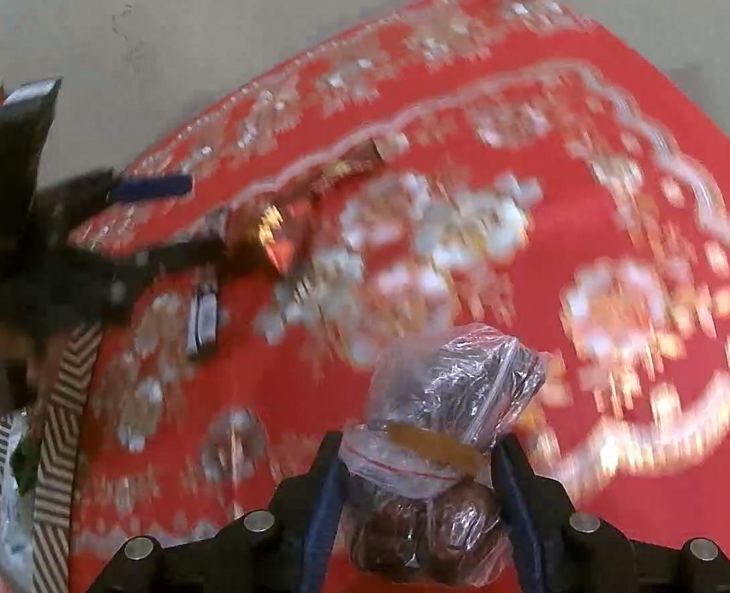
the depth at the spot at [148, 80]?
1: 21 inches 2: 96 inches 3: 45 inches
-> 1
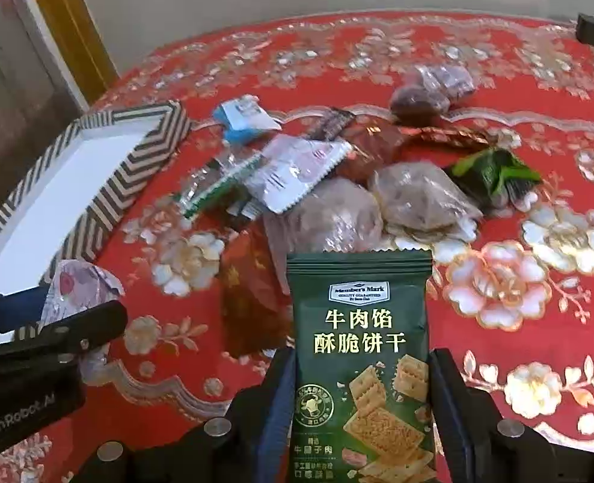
the depth at the spot at [119, 414]?
1: 8 inches 2: 13 inches 3: 23 inches
-> 1
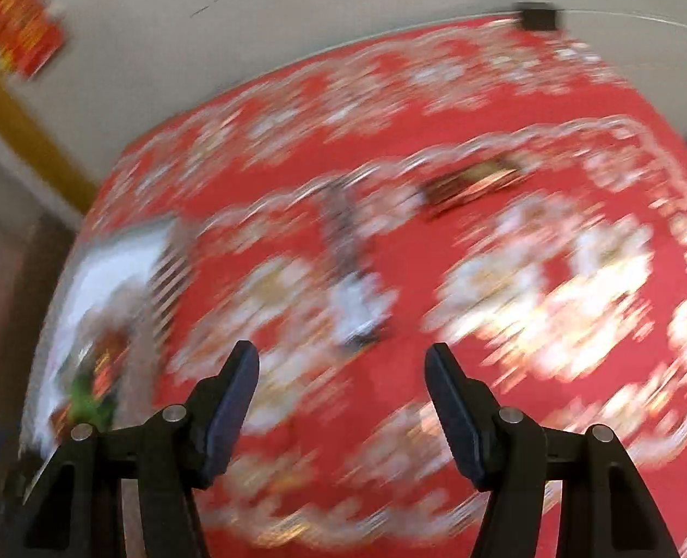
the depth at the spot at [209, 318]?
1: 5 inches 2: 2 inches 3: 10 inches
-> 3
